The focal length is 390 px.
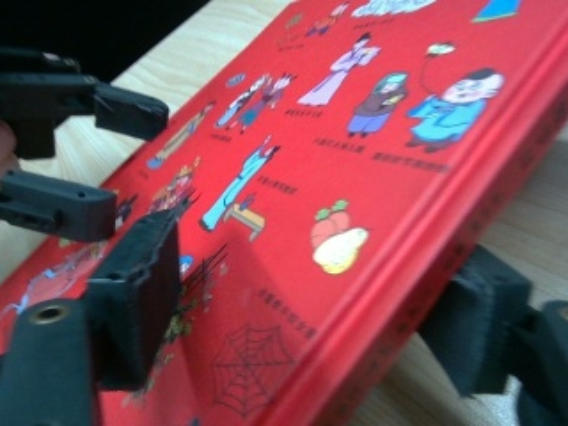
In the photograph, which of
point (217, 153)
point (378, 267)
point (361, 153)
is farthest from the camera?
point (217, 153)

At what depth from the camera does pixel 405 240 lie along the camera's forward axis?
0.226ft

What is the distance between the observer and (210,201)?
0.128 metres

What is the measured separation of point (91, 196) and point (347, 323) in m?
0.114

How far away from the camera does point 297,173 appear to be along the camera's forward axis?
0.100 meters

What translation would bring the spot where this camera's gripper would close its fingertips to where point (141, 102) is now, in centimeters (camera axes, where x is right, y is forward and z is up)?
(-7.9, 9.3, 6.7)

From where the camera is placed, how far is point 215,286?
3.53 inches

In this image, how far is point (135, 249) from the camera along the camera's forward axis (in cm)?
7.4

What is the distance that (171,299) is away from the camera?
0.270 ft

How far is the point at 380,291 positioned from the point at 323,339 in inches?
0.49

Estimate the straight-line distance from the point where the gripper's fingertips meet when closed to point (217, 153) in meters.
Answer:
0.063

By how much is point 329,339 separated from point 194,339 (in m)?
0.033

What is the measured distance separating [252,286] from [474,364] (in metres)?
0.043

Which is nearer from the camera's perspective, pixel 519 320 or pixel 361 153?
pixel 519 320

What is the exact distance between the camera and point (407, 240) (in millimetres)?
69

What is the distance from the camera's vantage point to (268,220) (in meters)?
0.094

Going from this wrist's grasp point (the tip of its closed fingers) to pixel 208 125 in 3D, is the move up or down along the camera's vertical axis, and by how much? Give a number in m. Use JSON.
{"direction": "up", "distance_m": 0.050}

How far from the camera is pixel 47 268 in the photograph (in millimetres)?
175

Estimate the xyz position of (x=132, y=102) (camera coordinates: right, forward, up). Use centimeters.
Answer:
(-8.3, 20.4, 6.0)

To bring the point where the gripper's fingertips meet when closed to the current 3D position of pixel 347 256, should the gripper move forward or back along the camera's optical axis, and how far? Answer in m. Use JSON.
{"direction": "back", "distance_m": 0.040}

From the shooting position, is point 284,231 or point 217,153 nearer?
point 284,231

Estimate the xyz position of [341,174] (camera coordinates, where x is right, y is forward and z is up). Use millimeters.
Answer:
(13, 89, 9)

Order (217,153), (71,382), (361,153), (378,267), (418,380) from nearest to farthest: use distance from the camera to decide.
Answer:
(71,382) < (378,267) < (361,153) < (418,380) < (217,153)

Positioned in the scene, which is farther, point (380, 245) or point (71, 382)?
point (380, 245)

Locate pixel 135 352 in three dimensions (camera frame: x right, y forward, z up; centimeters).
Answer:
(-2.6, 6.5, -2.4)
